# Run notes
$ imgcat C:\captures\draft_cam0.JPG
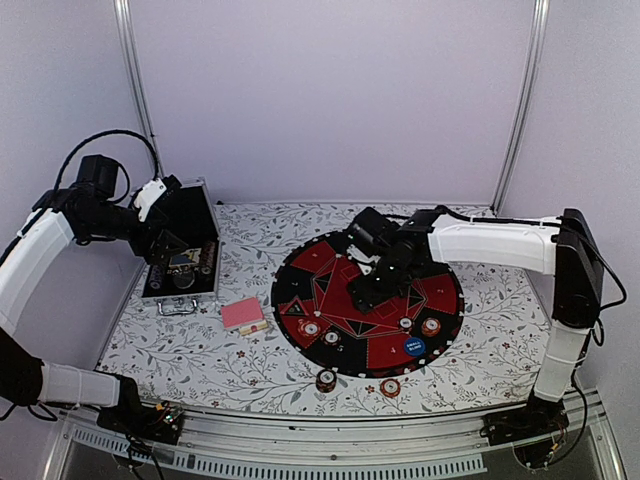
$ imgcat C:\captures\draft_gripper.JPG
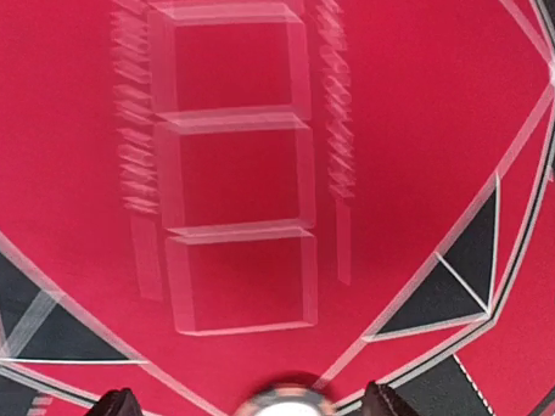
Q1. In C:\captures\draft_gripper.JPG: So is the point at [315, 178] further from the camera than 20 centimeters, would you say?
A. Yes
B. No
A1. B.

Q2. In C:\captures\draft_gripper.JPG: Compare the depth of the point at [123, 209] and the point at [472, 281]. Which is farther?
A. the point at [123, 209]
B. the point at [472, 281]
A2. B.

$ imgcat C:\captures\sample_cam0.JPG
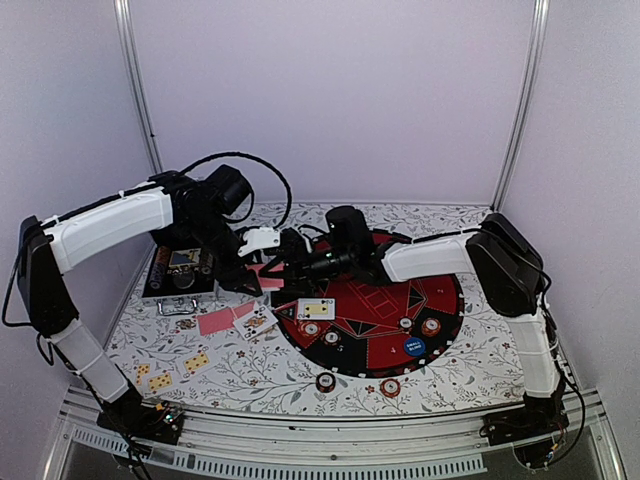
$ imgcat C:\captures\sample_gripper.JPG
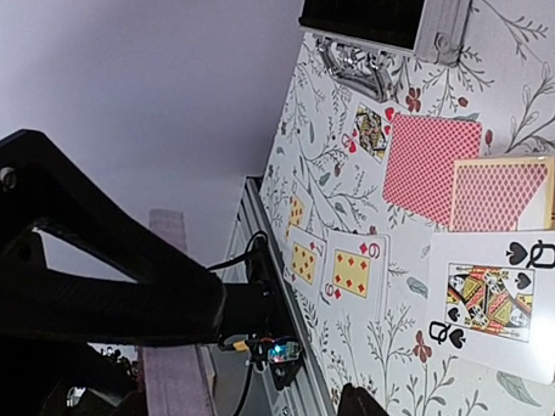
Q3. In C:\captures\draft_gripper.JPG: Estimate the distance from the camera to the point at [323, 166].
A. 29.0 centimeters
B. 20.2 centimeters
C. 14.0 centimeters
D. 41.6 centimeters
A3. C.

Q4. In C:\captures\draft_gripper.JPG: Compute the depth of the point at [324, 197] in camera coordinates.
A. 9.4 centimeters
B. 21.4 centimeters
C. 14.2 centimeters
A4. C.

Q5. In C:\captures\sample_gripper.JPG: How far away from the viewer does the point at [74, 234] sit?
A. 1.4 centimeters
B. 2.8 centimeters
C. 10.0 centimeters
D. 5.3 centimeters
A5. C.

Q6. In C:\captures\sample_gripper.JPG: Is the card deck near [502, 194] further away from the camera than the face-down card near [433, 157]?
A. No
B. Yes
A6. A.

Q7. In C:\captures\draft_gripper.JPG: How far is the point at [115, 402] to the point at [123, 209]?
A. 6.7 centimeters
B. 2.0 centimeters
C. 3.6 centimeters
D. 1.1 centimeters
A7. A.

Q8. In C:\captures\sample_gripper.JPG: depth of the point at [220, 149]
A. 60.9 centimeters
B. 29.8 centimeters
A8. A.

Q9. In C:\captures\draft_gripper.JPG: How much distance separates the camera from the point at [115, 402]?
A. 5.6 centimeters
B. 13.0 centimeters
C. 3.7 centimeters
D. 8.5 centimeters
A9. D.

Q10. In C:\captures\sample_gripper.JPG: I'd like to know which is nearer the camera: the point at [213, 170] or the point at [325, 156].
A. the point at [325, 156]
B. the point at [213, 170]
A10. A.

